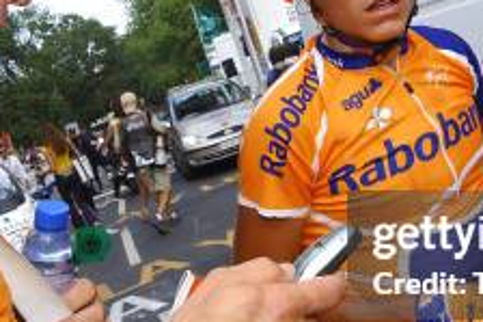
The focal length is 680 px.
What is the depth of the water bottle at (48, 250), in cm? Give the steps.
Edges: (50, 198), (57, 290)
Physical span ≈ 21.5 cm
Span in the image = sqrt((57 - 50)^2 + (290 - 198)^2) = 92 px
Distance from the camera = focal length * physical span / span in the image = 680 * 21.5 / 92 = 158.9 cm
